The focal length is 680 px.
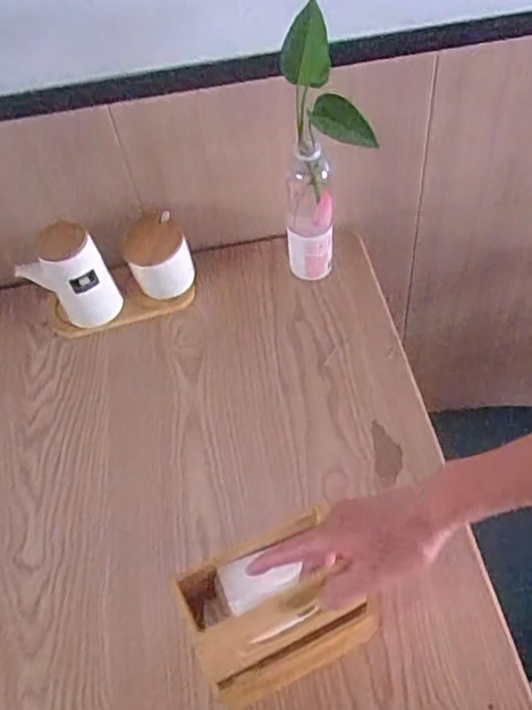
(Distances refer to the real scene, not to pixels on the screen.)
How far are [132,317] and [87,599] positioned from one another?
34.3 cm

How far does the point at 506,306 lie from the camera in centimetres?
108.6

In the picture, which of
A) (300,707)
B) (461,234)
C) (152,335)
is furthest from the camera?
(461,234)

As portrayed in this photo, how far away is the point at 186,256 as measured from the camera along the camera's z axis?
33.42 inches

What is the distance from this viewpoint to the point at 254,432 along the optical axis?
78.6 centimetres

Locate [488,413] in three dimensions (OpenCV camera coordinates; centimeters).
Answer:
(34.5, 9.1, 103.6)

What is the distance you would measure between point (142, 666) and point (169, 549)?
115 mm

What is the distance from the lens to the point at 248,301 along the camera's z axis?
881 millimetres

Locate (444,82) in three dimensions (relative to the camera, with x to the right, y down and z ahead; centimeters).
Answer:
(20.4, -31.3, 77.0)

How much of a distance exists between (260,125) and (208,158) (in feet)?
0.265

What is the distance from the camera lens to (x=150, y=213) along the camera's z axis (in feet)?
2.781

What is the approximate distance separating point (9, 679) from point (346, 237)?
662 millimetres

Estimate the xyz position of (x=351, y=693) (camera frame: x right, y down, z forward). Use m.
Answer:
(0.078, 0.310, 0.614)

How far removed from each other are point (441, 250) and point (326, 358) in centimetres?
28.0

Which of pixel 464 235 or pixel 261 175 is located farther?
pixel 464 235

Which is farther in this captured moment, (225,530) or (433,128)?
(433,128)

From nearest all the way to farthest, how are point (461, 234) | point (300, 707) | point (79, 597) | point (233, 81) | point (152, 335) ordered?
point (300, 707)
point (79, 597)
point (233, 81)
point (152, 335)
point (461, 234)

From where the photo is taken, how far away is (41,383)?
0.824 m

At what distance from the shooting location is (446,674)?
61.8 centimetres

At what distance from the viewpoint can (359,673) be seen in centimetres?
62.4

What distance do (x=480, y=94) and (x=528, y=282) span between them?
14.52 inches

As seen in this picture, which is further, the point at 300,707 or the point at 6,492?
the point at 6,492

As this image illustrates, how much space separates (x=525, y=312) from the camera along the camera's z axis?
1096 mm
